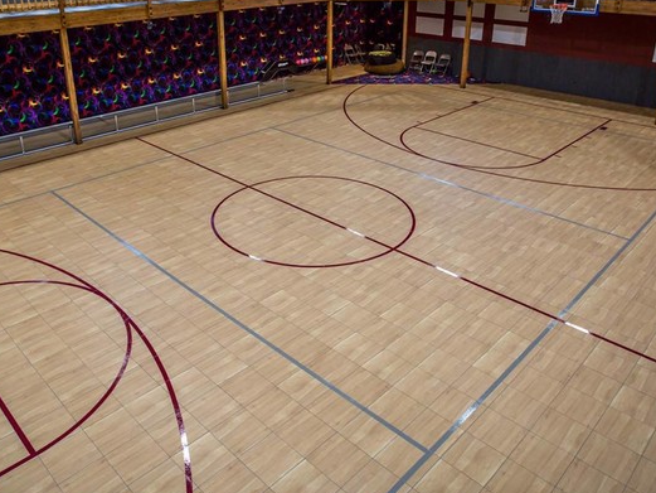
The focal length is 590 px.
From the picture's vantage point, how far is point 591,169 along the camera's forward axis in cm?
1070

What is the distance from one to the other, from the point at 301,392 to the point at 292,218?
3.57 metres

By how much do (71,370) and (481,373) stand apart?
4.00 m

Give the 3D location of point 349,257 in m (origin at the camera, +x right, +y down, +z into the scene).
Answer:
(0.27, 0.12, 7.75)

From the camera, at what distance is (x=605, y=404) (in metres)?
5.63

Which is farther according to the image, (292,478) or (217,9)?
(217,9)

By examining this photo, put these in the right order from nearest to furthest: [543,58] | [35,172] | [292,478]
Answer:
1. [292,478]
2. [35,172]
3. [543,58]

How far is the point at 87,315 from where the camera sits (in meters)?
6.58

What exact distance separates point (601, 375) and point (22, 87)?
11.2 metres

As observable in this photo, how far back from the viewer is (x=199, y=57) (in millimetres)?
13976

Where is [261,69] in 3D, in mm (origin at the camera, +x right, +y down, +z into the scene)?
(-1880, -4979, 15960)

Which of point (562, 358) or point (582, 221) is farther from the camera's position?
point (582, 221)

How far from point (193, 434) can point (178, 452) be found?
0.20 metres

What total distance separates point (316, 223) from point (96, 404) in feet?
13.4

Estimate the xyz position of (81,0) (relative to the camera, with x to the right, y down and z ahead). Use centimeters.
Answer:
(-491, -488, 1098)

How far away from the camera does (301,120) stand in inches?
522

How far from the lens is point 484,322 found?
6615 mm

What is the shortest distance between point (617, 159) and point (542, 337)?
20.8ft

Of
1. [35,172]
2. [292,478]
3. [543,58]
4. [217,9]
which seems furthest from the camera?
[543,58]

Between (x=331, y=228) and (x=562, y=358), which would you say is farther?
(x=331, y=228)

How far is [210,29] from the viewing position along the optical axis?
13990 millimetres

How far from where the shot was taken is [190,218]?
343 inches

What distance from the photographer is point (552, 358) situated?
20.1ft
